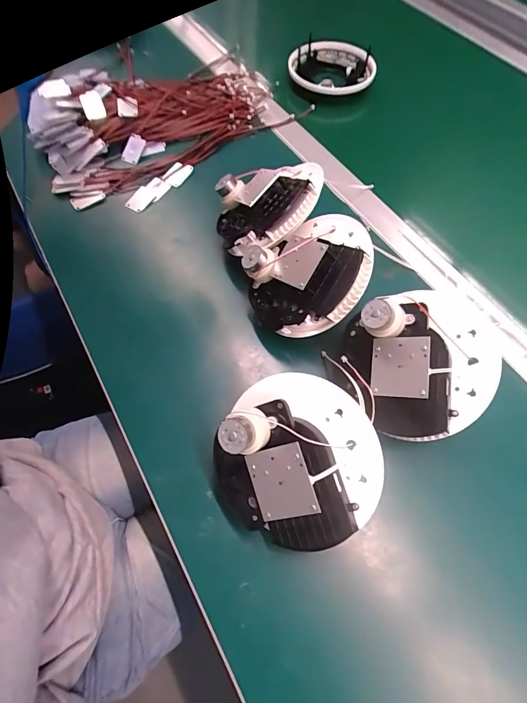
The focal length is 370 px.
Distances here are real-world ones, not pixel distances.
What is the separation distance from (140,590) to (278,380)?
0.985 ft

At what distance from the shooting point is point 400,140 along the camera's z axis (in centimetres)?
78.9

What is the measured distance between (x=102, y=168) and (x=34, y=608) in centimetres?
48.0

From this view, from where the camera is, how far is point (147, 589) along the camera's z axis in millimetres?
402

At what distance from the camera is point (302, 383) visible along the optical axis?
276 mm

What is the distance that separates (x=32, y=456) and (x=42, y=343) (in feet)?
2.393

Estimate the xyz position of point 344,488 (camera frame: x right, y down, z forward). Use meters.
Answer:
(0.057, 0.096, 0.258)

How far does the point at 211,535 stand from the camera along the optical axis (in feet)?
0.971

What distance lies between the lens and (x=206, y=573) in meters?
0.285

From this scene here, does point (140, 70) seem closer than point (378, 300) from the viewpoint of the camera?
No

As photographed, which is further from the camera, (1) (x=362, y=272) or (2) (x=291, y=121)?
(2) (x=291, y=121)

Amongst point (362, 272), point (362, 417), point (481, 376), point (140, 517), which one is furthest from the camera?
point (140, 517)

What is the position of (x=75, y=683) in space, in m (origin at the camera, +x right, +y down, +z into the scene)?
(-0.176, 0.311, 0.345)

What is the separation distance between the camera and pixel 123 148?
0.496 meters

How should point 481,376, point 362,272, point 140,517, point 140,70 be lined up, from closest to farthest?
1. point 481,376
2. point 362,272
3. point 140,517
4. point 140,70

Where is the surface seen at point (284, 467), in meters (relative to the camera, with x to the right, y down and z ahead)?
(0.014, 0.079, 0.251)

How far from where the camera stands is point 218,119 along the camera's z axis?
51.7 cm

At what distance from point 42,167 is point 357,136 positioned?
536mm

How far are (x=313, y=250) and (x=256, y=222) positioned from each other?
75mm

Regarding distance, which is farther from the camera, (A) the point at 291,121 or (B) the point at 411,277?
(A) the point at 291,121

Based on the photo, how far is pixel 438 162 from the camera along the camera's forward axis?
917mm

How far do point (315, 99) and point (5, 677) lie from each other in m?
0.722

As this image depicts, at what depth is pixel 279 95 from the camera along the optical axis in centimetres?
59.3
